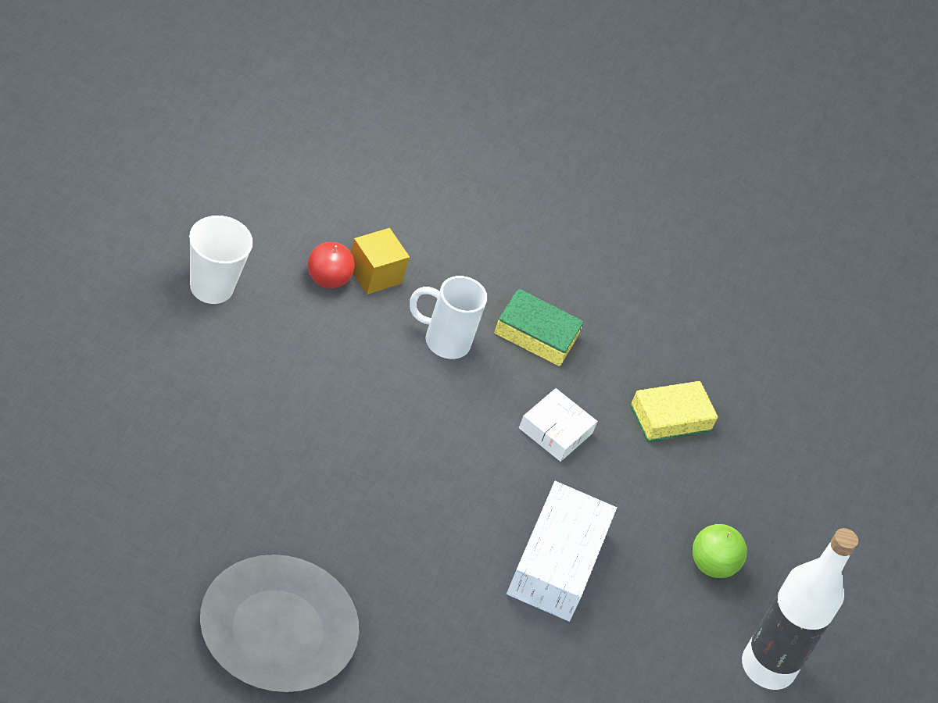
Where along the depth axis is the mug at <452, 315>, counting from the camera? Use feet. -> Approx. 10 ft.
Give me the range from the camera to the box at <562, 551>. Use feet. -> Approx. 10 ft.
